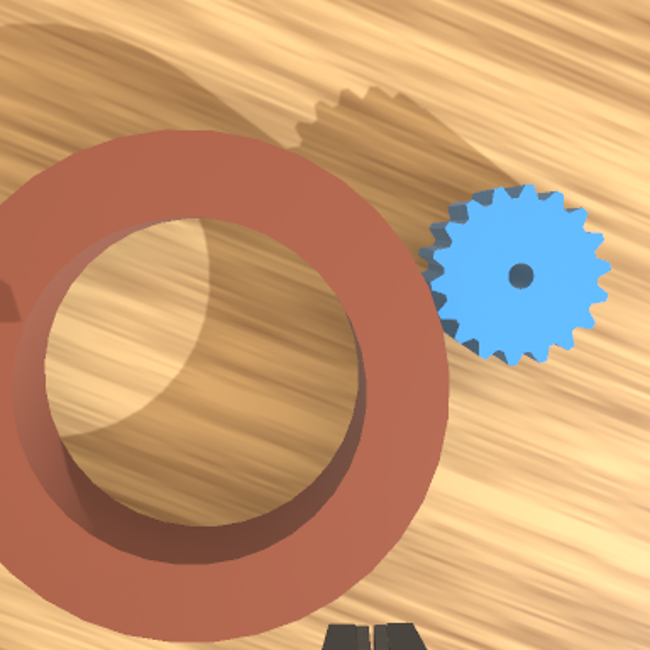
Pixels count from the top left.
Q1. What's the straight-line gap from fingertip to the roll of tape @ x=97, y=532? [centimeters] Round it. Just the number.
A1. 8

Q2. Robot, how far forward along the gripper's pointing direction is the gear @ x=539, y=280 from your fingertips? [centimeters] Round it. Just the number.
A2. 6

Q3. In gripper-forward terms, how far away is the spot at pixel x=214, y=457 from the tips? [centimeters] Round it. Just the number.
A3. 7

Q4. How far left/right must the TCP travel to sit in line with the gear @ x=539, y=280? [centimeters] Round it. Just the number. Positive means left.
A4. -4

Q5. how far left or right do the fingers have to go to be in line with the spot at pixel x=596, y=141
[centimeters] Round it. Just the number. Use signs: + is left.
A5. -6

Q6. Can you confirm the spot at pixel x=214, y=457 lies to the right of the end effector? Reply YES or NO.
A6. NO

